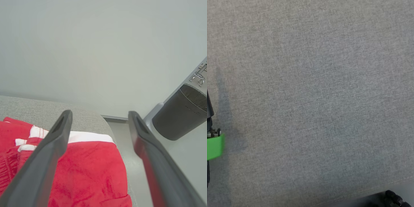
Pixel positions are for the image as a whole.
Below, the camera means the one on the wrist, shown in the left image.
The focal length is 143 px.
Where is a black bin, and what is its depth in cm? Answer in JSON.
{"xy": [184, 115], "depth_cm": 83.3}
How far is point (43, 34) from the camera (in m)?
0.449
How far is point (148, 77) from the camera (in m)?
0.680
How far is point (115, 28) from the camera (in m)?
0.486
